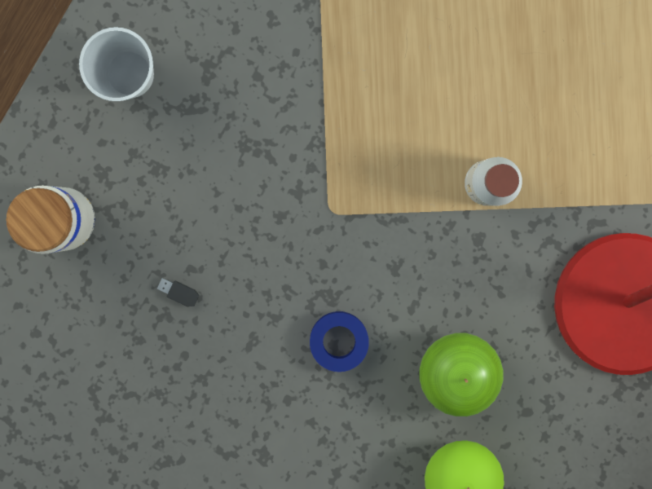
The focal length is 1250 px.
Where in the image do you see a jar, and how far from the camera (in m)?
(50, 219), 1.117 m

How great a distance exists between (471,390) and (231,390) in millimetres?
241

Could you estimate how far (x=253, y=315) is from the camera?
4.056 feet

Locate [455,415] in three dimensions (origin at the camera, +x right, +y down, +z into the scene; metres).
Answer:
(0.124, 0.163, 1.187)

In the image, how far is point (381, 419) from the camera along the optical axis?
123.9cm

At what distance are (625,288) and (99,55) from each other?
556 mm

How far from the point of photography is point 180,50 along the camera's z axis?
122.9cm

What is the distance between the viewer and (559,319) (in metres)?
1.222

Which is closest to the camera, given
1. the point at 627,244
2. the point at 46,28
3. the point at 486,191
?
the point at 486,191

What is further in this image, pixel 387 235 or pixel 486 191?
pixel 387 235

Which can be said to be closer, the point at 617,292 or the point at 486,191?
the point at 486,191

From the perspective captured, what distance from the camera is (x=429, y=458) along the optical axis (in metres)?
1.240

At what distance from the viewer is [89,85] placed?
114.8 centimetres

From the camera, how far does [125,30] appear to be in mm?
1147

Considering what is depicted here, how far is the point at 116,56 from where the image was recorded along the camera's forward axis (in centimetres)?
122.5

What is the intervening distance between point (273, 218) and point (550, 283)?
28.2 cm

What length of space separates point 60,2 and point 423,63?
2.896ft

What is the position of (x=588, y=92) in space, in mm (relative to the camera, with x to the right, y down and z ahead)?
(259, -150, 1228)
